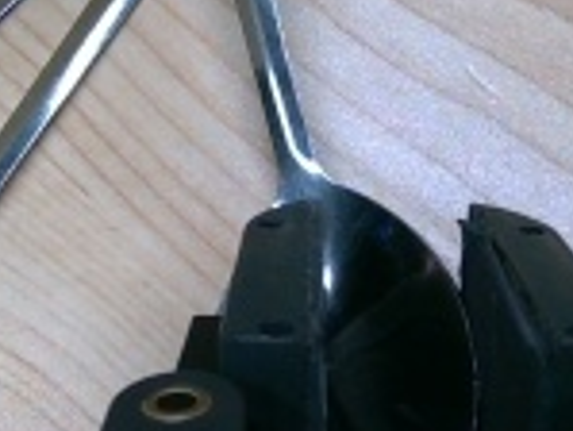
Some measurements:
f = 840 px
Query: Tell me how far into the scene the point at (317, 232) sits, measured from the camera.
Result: 9.3 centimeters
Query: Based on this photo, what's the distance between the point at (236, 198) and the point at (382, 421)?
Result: 4.8 centimeters
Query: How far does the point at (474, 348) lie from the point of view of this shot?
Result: 8.9 centimeters
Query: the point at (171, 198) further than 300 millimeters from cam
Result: no
